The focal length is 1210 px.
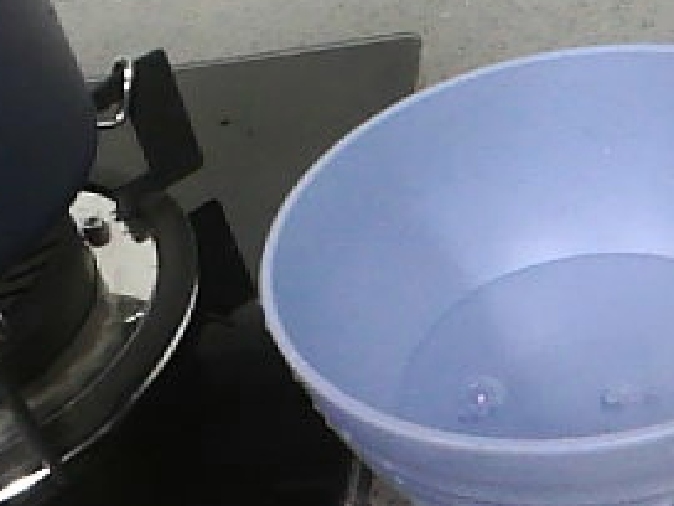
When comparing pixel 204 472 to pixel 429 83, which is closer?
pixel 204 472

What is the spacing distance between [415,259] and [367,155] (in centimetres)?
3.3

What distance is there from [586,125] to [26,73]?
0.16 metres

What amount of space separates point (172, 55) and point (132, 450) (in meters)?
0.25

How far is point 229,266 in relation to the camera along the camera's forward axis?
1.383ft

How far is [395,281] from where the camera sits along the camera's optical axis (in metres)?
0.34

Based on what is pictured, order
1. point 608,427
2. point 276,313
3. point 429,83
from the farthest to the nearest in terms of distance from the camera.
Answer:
point 429,83
point 608,427
point 276,313

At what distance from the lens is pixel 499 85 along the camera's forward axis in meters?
0.35

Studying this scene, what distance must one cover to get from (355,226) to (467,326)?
4.6cm

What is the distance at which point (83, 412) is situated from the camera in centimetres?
36.5

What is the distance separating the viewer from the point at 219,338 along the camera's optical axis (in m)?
0.39

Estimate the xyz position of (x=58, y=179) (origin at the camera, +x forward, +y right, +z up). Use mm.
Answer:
(343, -78, 20)

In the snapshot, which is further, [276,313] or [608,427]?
[608,427]

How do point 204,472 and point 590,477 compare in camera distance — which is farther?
point 204,472

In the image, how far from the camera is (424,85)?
1.604 feet

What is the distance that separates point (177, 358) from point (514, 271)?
0.365 ft

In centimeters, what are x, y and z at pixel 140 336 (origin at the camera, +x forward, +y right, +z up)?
(38.8, -6.3, -2.7)

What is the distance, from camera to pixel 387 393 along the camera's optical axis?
12.85 inches

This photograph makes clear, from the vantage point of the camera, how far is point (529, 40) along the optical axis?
0.49 meters

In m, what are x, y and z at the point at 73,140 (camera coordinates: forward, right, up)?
(0.348, -0.075, 0.032)

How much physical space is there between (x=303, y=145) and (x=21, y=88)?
0.16 m

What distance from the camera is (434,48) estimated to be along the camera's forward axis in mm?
508

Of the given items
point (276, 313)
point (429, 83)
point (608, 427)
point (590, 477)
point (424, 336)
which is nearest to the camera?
point (590, 477)
